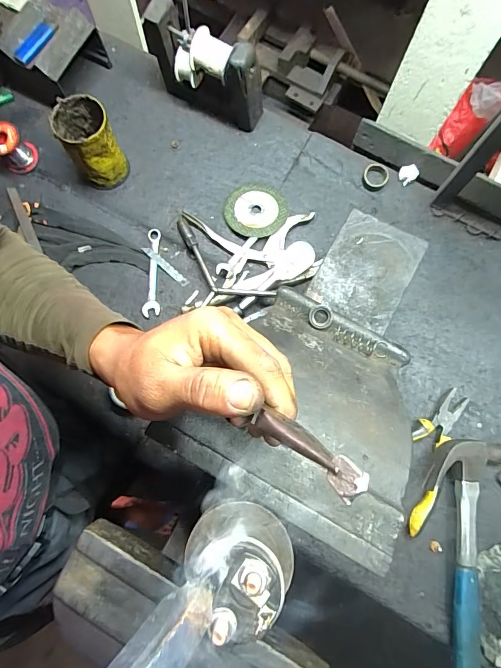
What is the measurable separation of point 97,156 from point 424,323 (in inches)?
21.44

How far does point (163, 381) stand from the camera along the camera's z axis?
0.22 metres

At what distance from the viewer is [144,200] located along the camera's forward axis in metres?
0.64

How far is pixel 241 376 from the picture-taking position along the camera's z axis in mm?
202

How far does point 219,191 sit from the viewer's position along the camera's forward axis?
644mm

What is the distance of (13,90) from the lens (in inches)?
26.47

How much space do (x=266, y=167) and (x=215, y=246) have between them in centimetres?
16.7

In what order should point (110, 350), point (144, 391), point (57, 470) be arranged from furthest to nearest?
point (57, 470), point (110, 350), point (144, 391)

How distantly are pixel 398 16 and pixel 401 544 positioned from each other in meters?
2.25

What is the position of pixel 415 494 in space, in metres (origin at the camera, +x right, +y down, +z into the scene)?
(0.221, 0.215, 0.527)

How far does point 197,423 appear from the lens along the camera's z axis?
296 mm

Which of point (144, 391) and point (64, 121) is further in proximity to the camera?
point (64, 121)

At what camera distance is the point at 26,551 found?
410 mm

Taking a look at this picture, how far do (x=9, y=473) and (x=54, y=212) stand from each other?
1.417 feet

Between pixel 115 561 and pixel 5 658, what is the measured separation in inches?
62.90

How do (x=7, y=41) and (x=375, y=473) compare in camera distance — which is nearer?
(x=375, y=473)

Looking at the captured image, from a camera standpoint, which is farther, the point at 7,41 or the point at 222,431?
the point at 7,41

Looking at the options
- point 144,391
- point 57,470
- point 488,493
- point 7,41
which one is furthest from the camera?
point 7,41

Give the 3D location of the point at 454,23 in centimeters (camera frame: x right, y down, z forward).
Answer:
(27.4, -41.8, 53.0)

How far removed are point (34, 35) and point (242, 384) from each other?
69.9cm

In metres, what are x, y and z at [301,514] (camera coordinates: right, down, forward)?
(0.036, 0.127, 0.278)

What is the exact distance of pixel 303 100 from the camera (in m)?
0.85

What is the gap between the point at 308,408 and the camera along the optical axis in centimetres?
31.3
